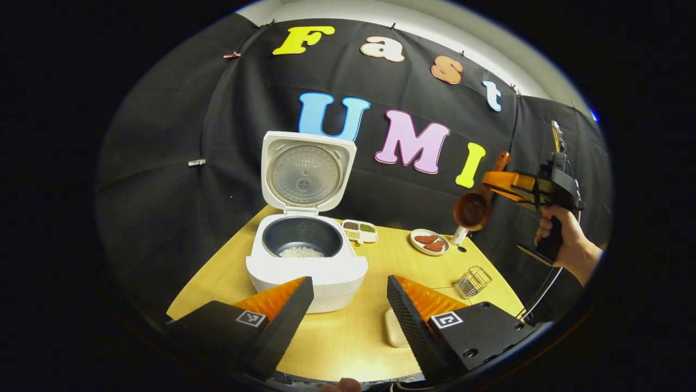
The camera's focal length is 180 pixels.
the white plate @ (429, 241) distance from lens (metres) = 0.74
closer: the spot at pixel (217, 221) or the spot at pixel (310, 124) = spot at pixel (310, 124)
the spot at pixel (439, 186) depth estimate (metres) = 0.86
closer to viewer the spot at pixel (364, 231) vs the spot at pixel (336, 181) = spot at pixel (336, 181)
